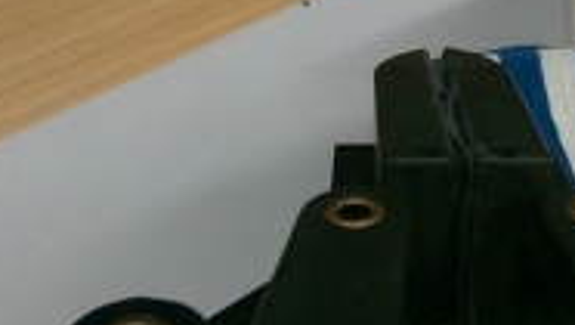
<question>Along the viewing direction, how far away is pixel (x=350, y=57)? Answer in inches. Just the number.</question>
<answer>8.3</answer>
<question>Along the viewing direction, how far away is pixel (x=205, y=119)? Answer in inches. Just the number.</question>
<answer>7.8</answer>
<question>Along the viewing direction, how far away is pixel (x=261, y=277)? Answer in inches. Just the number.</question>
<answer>7.0</answer>
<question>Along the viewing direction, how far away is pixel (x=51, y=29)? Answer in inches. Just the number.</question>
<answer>9.3</answer>
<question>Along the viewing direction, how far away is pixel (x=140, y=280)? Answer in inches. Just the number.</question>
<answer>7.0</answer>
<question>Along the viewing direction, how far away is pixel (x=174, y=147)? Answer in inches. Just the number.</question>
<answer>7.7</answer>
